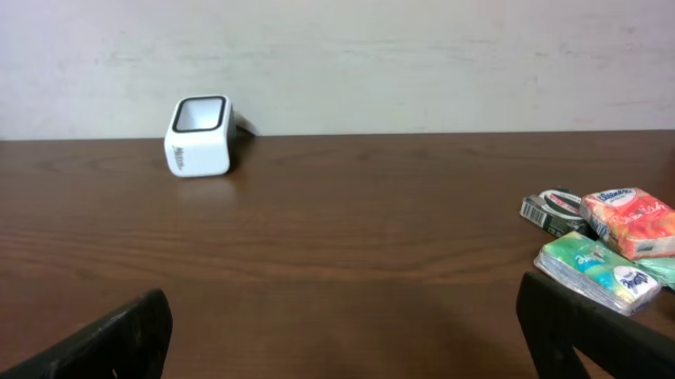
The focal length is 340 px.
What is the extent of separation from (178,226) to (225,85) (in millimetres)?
281

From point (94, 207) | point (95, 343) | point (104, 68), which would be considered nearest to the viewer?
point (95, 343)

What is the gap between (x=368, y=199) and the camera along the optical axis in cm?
43.8

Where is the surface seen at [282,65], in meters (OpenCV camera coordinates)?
(-0.085, -0.199, 0.557)

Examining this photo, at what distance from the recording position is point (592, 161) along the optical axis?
19.57 inches

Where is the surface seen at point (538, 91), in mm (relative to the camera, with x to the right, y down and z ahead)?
(334, -159, 556)

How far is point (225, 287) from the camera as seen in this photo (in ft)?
1.05

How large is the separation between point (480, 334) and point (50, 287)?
397 millimetres

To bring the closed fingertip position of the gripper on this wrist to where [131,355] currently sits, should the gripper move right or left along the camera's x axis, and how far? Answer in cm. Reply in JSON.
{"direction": "left", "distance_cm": 4.5}

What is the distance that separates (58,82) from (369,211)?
59.5cm

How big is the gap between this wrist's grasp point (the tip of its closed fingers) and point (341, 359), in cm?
18.6

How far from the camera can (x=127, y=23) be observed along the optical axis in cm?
53.7

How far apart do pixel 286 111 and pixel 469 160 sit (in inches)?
12.37

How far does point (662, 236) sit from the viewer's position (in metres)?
0.28

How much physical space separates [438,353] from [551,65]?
498mm

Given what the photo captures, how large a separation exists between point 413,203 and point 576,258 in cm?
17.9

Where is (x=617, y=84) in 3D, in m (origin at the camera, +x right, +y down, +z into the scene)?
(0.454, -0.166, 0.543)

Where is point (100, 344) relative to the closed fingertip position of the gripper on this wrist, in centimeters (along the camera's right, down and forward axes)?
(-4.6, -0.4, -2.7)

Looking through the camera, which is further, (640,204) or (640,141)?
(640,141)

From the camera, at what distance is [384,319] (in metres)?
0.28

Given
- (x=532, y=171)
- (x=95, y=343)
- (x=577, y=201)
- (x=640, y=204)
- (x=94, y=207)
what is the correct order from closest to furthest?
(x=95, y=343)
(x=640, y=204)
(x=577, y=201)
(x=94, y=207)
(x=532, y=171)

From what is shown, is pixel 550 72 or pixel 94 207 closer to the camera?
pixel 94 207

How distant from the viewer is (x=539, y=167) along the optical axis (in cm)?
48.8

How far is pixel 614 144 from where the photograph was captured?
54.1 cm

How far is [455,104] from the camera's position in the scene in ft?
1.88

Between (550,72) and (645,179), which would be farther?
(550,72)

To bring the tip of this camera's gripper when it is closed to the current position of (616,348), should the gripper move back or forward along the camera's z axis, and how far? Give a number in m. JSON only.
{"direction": "back", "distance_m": 0.035}
